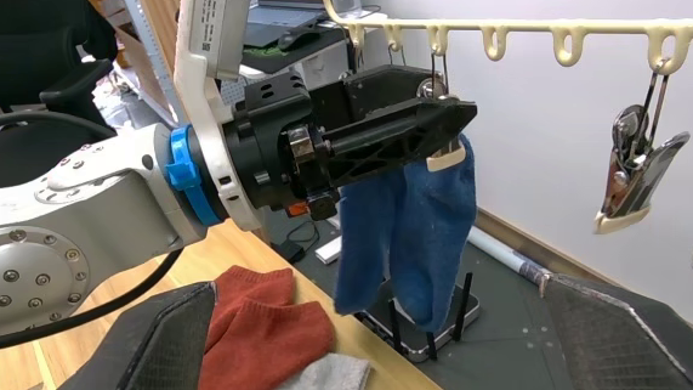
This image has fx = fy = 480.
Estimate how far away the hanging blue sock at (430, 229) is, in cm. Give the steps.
True span ≈ 4.8 cm
Opposite edges: (395, 222), (465, 237)
Span in the image = √((465 - 395)² + (237 - 222)²) = 72 px
Depth = focal length × true span / span in the image = 480 × 4.8 / 72 = 32.0 cm
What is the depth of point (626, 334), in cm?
7.5
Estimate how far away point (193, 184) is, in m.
0.21
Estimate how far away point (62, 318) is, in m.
0.22
